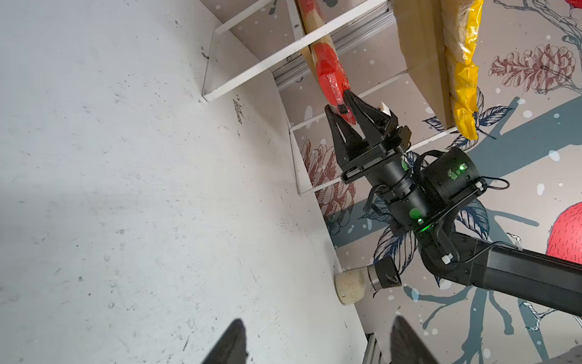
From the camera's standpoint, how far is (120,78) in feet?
0.910

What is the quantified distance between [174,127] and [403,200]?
29.8 cm

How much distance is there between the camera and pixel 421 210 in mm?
369

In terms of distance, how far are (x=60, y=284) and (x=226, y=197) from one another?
0.632 feet

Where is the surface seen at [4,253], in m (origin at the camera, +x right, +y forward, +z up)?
(-0.148, 0.161, -0.034)

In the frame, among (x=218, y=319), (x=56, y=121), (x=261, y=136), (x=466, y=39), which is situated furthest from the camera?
(x=261, y=136)

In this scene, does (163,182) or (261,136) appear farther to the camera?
(261,136)

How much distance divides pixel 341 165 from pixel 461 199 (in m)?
0.168

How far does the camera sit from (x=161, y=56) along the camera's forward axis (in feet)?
1.150

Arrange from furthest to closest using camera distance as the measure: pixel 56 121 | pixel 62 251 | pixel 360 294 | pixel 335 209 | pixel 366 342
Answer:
pixel 335 209 > pixel 366 342 > pixel 360 294 > pixel 56 121 > pixel 62 251

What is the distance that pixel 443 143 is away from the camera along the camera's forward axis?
26.20 inches

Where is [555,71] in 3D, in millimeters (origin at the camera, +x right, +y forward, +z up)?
(612, 573, 240)

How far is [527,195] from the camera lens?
584 millimetres

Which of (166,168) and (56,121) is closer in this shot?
(56,121)

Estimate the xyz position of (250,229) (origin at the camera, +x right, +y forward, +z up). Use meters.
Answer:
(-0.052, 0.381, -0.059)

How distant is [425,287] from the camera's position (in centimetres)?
66.6

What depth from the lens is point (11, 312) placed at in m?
0.155

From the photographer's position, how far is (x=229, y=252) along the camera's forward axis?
32.4cm

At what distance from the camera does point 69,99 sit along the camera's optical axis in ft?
0.737

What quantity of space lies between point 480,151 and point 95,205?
735mm

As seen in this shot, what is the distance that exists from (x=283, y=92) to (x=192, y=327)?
700mm

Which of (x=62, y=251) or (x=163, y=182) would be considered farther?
(x=163, y=182)

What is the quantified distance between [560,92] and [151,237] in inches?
32.75
